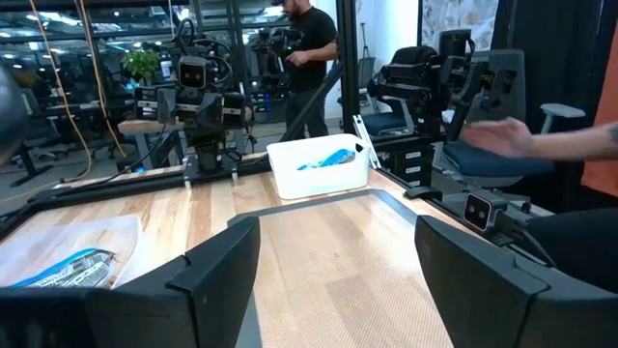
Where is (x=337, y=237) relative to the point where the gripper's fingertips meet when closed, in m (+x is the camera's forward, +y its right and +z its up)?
(0.349, 0.028, -0.068)

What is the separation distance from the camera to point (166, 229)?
1.735ft

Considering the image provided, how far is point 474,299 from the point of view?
7.5 cm

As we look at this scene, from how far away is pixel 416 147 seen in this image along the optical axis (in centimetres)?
84.1

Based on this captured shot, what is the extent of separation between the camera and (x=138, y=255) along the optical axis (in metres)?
0.462

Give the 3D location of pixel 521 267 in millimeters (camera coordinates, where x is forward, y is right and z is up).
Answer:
(68, 46, -20)

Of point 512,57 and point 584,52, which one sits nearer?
point 584,52

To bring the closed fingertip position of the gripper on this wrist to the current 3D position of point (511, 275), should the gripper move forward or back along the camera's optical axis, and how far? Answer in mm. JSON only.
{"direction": "back", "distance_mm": 45}

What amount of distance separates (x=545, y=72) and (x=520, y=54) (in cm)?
16.7

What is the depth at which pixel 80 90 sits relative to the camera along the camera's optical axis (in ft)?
11.245

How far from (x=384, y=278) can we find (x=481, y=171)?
58.94 inches

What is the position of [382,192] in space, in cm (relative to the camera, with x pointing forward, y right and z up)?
(58.7, 13.4, -2.8)

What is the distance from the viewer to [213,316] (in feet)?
0.227

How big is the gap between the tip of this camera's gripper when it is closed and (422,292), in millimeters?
273

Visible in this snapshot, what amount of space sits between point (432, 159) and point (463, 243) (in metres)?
0.833

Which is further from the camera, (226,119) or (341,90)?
(341,90)

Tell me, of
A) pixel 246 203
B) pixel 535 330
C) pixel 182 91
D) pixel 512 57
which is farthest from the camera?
pixel 512 57

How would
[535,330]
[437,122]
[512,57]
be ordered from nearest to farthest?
[535,330] → [437,122] → [512,57]

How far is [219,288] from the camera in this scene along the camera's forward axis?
71mm

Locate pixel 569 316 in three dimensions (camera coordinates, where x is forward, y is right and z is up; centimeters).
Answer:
(5.1, 4.2, -2.3)

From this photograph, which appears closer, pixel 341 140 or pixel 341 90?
pixel 341 140

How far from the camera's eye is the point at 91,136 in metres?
3.570

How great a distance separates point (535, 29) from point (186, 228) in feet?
6.333

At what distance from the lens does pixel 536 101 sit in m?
1.642

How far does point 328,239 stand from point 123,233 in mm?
343

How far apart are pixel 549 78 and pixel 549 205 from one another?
660mm

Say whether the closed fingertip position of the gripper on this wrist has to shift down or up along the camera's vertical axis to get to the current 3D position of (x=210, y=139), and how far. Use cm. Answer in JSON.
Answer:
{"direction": "up", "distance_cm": 10.6}
